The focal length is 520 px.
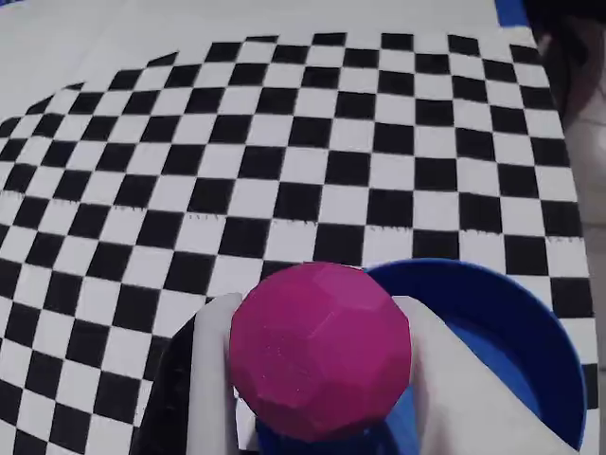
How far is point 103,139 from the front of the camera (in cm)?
25.3

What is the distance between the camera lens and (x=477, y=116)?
0.257 meters

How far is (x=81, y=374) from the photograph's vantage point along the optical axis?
18.3 centimetres

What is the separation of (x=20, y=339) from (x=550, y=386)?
0.224m

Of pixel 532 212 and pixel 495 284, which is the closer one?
pixel 495 284

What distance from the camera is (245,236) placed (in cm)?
22.0

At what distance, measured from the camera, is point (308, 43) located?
0.292 metres

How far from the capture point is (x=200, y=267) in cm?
21.1

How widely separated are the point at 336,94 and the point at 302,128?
0.030m

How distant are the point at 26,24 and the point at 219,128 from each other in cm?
26.0

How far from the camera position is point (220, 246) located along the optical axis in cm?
21.7

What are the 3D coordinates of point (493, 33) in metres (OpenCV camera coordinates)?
(0.098, -0.122, 0.300)

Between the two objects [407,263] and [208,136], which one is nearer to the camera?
[407,263]

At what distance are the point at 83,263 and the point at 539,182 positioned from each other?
21.8cm

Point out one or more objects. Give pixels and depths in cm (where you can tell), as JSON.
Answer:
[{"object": "box", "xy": [511, 333], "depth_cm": 17.9}, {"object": "pink ball", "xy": [320, 351]}]

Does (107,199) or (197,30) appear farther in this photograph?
(197,30)

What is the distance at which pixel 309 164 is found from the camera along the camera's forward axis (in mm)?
240

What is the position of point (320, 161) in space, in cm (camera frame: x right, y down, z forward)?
(-0.9, -2.9, 24.1)
